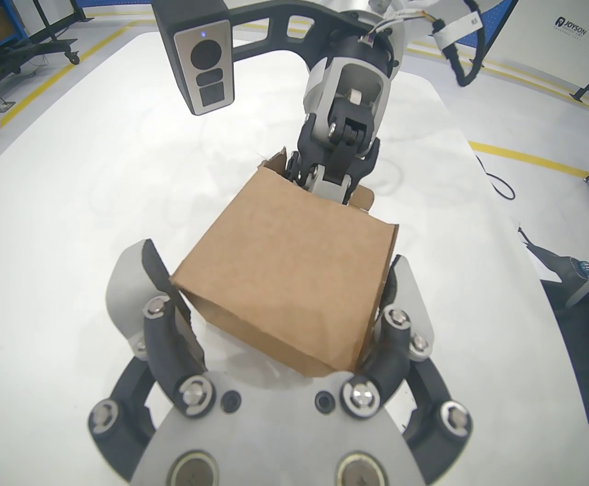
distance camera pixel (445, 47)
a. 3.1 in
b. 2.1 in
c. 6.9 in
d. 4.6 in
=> d
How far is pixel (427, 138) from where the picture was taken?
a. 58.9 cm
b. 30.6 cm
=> b
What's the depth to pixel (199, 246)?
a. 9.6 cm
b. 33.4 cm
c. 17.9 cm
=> a
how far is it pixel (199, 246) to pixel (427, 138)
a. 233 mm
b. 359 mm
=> b
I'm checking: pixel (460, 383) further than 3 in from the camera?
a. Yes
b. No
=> a
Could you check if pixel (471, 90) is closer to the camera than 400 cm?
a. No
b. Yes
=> b
